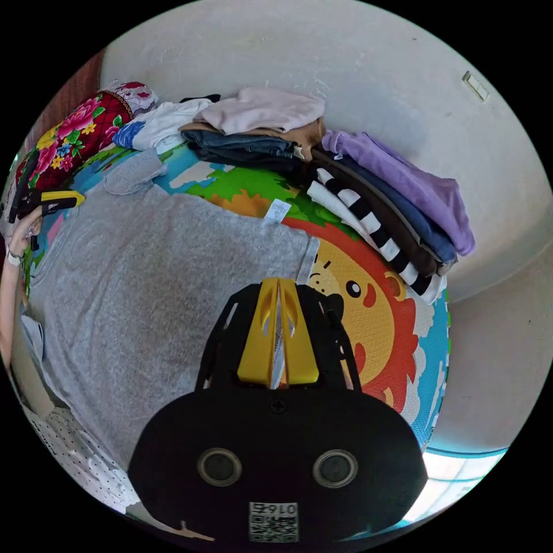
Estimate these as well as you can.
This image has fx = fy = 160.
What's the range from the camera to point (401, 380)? It's about 21.3 centimetres away.
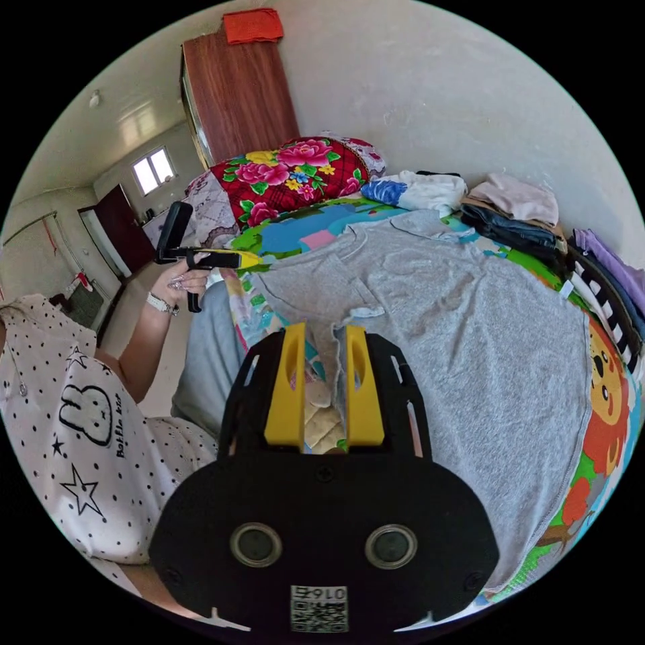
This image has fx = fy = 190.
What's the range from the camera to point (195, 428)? It's about 31.4 centimetres away.
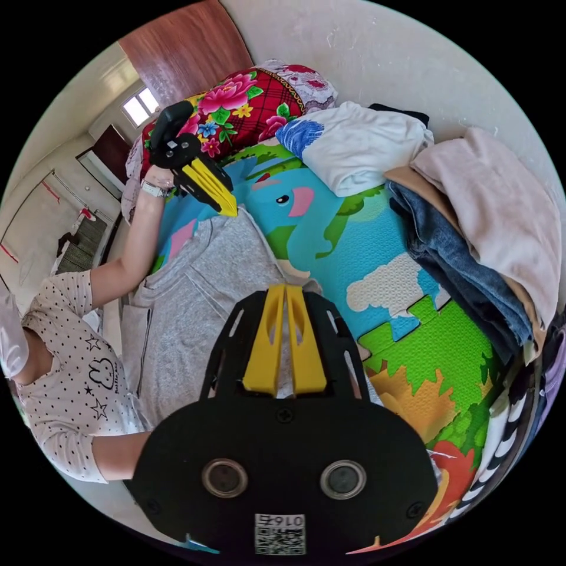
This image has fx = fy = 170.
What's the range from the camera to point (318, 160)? It's about 28.6 centimetres away.
